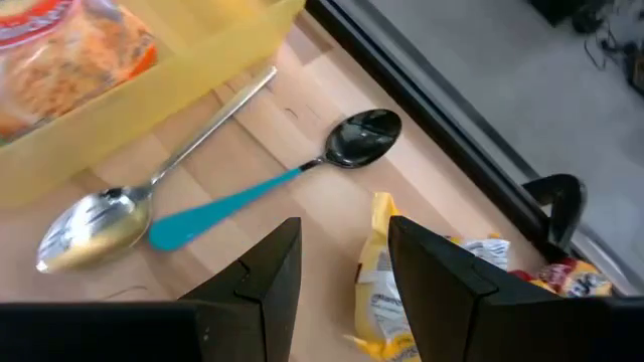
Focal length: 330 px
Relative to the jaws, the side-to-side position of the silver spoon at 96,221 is 14 cm left.
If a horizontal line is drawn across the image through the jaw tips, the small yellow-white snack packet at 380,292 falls below it.
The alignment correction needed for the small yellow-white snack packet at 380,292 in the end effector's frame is 3 cm right and 8 cm down.
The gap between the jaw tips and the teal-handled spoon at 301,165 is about 15 cm.
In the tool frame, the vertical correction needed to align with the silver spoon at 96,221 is 3 cm down.
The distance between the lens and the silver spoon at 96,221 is 18 cm.
